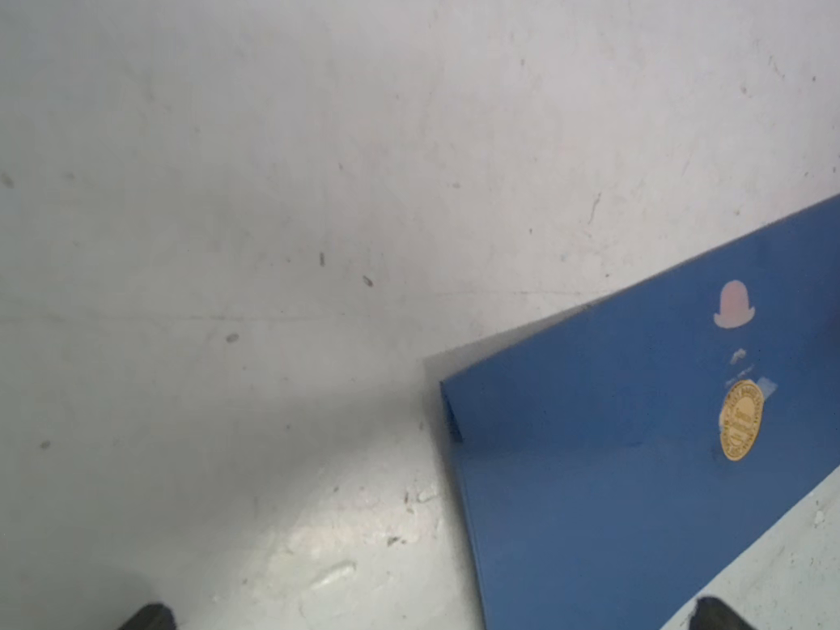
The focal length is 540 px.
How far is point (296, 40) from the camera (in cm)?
9.2
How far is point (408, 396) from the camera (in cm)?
11.5
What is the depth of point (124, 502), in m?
0.09
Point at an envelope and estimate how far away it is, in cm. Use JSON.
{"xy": [639, 435], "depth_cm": 15.7}
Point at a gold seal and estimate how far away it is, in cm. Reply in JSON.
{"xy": [742, 404], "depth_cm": 18.3}
